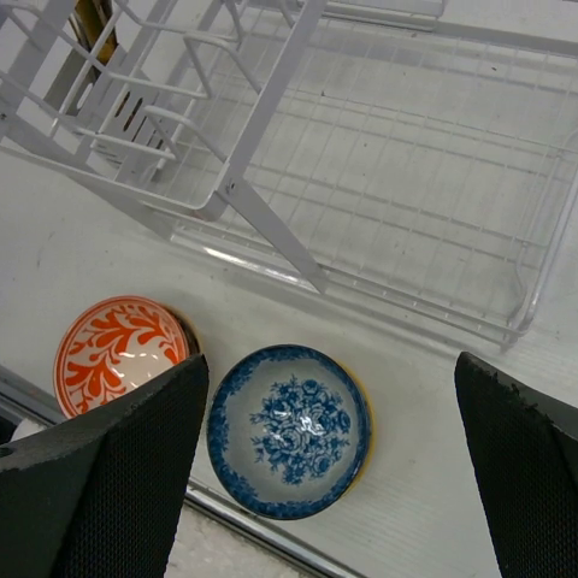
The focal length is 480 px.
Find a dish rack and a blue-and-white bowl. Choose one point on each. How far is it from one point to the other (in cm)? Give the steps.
Dish rack: at (383, 157), depth ~ 46.4 cm
Blue-and-white bowl: at (290, 418), depth ~ 38.0 cm
Difference in the image plane ~ 24.8 cm
Depth difference = 46.4 - 38.0 = 8.4 cm
Distance = sqrt(difference in the image plane**2 + depth difference**2) = sqrt(24.8**2 + 8.4**2) = 26.2 cm
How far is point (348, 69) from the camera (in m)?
0.500
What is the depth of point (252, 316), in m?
0.453
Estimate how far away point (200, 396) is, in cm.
13.8
